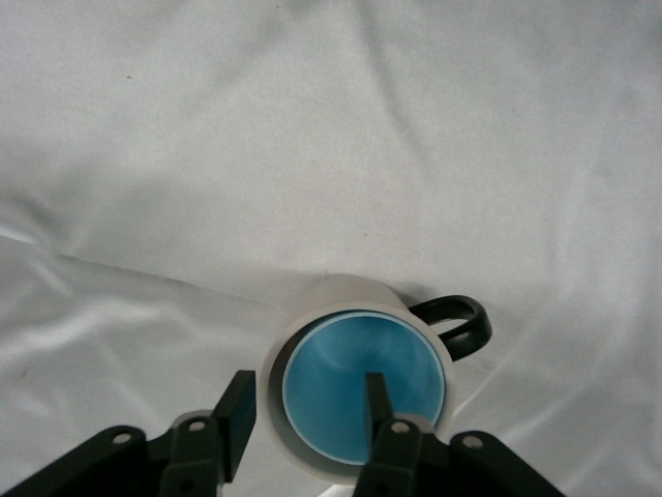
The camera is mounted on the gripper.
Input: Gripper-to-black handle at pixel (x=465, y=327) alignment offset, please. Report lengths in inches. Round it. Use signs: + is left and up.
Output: [-3, 1]
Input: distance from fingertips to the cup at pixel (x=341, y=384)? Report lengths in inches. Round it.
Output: 3
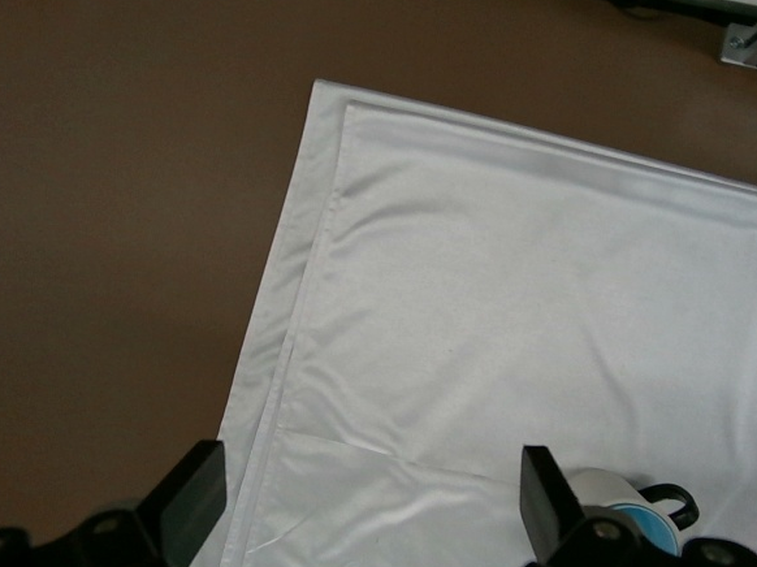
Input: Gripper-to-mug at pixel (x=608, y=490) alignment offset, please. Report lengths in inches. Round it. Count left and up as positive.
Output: [-8, -6]
